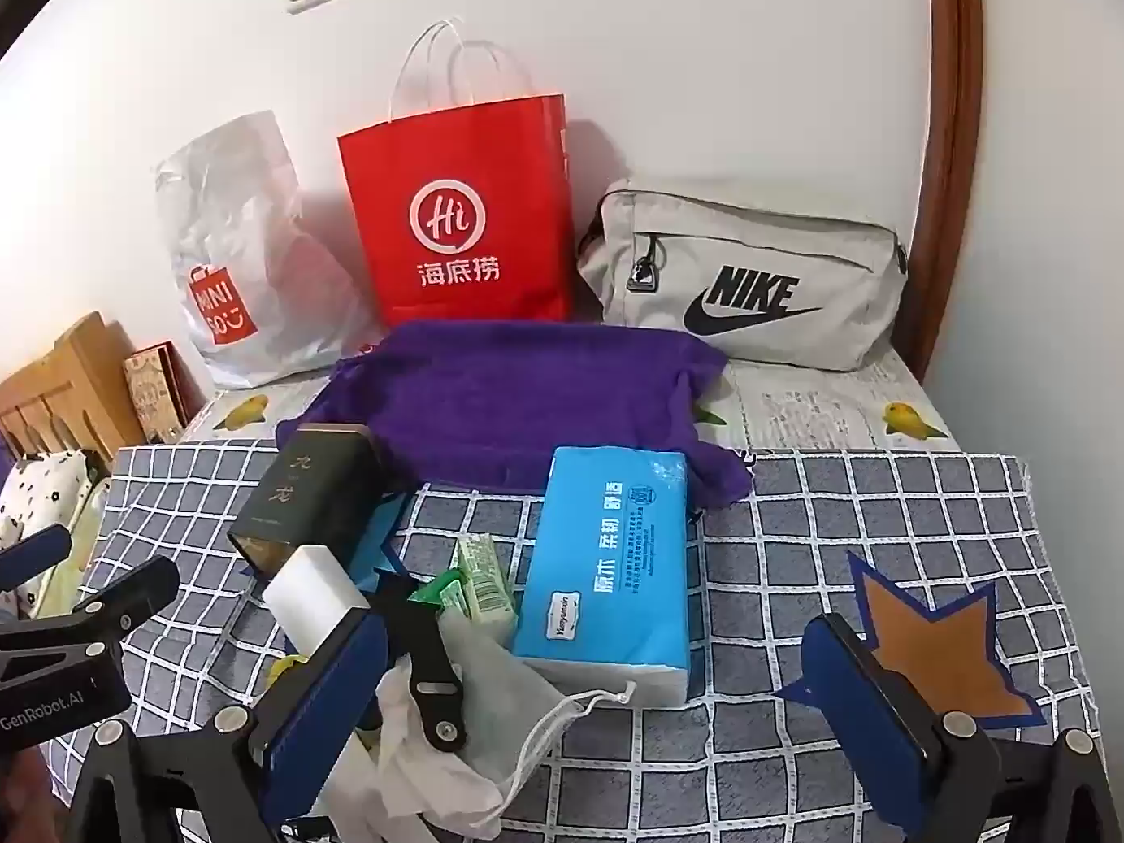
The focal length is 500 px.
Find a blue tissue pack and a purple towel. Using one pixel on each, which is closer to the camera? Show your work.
Blue tissue pack: at (603, 614), depth: about 24.2 cm
Purple towel: at (471, 405), depth: about 46.7 cm
Comparison: 24.2 < 46.7
Answer: blue tissue pack
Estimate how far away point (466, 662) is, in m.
0.23
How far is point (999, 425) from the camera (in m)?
0.48
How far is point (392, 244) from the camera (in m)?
0.49
